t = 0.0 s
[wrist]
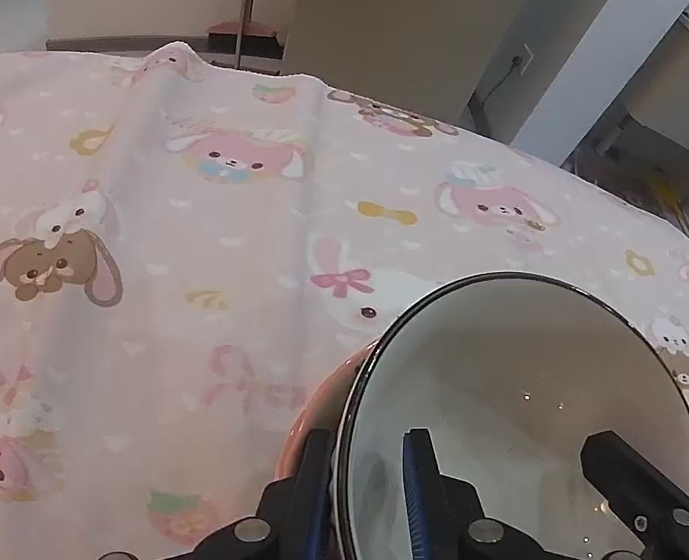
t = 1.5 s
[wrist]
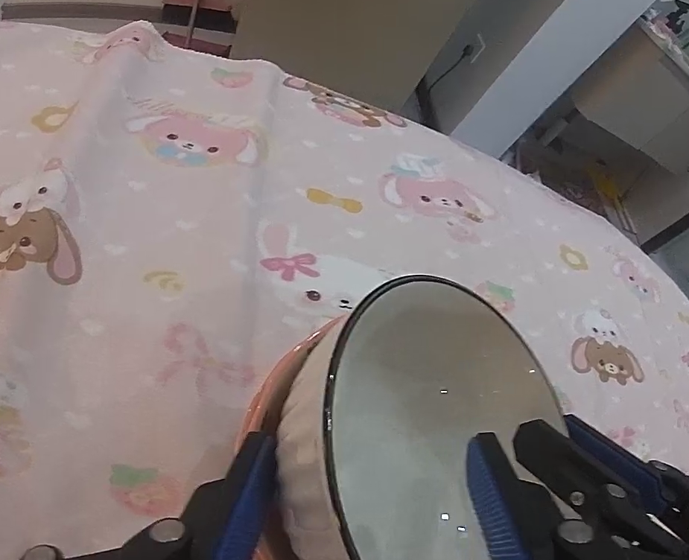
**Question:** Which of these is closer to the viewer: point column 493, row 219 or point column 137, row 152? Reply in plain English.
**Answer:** Point column 137, row 152, by the look of it.

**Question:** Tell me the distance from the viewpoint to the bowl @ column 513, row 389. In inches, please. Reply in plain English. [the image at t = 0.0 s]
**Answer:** 5.3 in.

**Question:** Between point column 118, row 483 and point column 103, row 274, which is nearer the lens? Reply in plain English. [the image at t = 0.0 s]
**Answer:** The closer one is point column 118, row 483.

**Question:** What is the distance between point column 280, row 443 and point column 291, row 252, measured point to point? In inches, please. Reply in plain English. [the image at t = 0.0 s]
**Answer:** They're about 3.8 in apart.

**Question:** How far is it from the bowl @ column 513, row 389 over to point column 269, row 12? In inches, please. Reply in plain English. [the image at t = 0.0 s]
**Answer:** About 53.0 in, straight-line.

